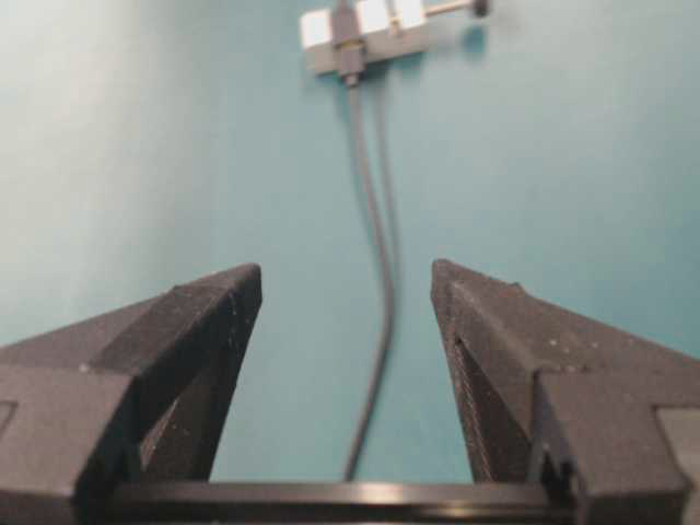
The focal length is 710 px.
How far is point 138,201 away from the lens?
0.374 metres

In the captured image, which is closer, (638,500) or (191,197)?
(638,500)

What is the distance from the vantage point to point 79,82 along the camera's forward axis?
43.2 cm

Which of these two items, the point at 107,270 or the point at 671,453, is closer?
the point at 671,453

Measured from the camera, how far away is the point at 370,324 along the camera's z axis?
12.29 inches

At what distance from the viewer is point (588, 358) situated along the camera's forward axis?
9.1 cm

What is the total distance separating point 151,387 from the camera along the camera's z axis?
3.72 inches

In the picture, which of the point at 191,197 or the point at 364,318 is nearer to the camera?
the point at 364,318

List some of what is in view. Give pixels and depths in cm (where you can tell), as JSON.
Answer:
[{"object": "white block", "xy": [368, 34], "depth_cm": 37.6}, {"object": "grey cable", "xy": [386, 301]}]

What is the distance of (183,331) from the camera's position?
106mm

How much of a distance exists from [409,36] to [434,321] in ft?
0.546

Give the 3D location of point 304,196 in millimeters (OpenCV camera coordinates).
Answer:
(-21, -38, 357)

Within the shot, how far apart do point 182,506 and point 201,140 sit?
0.333 metres

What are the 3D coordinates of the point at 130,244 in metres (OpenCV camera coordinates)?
(-0.109, -0.014, 0.360)

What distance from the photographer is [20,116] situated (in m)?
0.425

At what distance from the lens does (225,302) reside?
0.127 meters

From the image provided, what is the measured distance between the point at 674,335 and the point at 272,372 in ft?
0.546

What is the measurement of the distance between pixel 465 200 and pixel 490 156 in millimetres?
29
